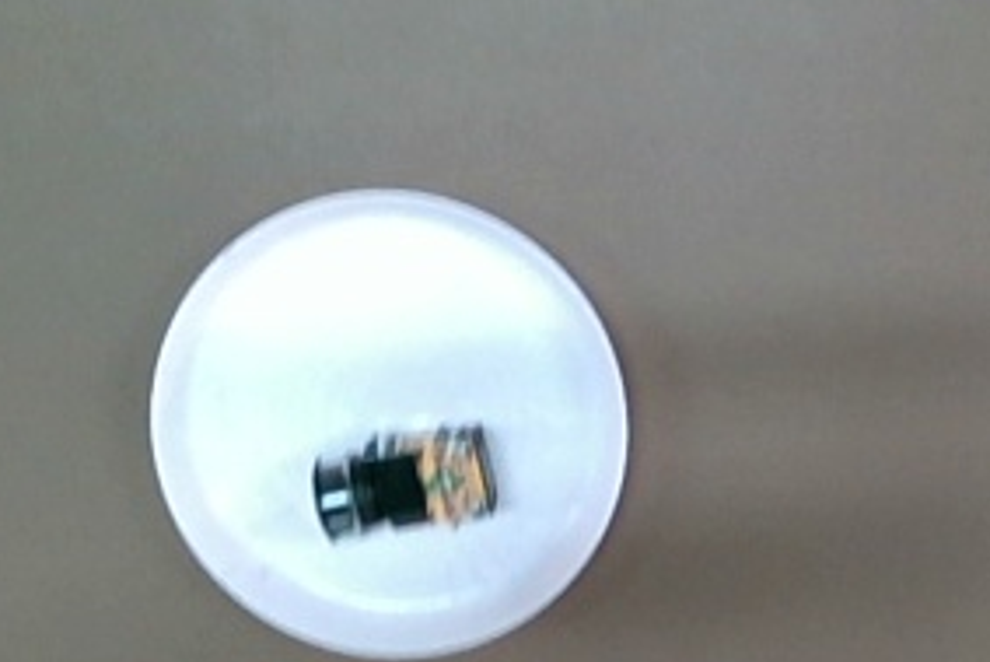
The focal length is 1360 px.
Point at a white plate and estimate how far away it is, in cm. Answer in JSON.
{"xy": [355, 316], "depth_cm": 53.1}
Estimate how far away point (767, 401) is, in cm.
54.9
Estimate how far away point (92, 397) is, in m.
0.54
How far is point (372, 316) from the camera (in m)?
0.53
